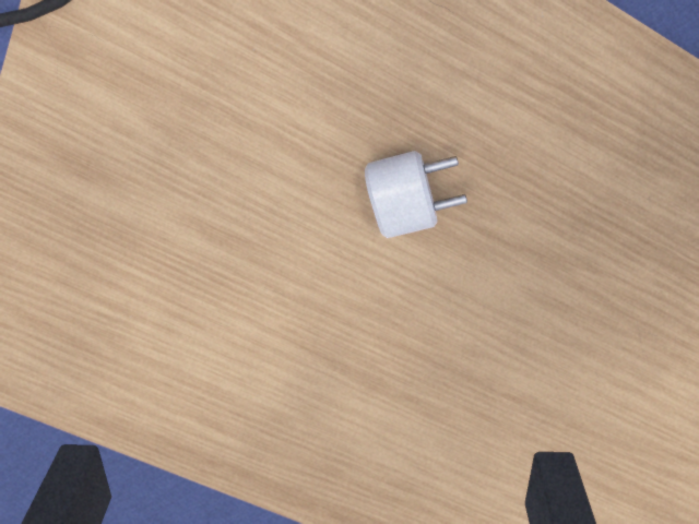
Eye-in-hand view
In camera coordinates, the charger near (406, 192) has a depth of 29.7 centimeters.
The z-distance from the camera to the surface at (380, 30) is 28.7 centimeters.
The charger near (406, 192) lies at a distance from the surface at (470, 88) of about 5.3 centimeters.
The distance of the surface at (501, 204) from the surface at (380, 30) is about 9.9 centimeters.
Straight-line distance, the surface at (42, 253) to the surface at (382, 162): 18.2 centimeters.
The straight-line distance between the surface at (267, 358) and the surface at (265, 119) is 13.6 centimeters.
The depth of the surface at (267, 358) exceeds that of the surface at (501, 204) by 5.2 centimeters.
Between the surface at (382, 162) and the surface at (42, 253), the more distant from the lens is the surface at (42, 253).
